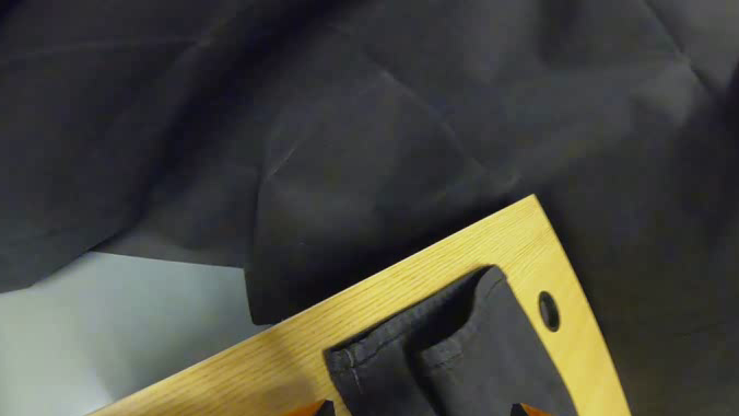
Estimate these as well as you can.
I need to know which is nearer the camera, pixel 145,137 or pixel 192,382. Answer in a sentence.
Pixel 192,382 is closest.
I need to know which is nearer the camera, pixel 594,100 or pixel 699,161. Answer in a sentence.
Pixel 699,161 is closest.
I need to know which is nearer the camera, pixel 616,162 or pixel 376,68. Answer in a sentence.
Pixel 616,162 is closest.
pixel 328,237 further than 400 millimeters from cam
yep
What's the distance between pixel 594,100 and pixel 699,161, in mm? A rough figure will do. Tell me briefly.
Around 185 millimeters.
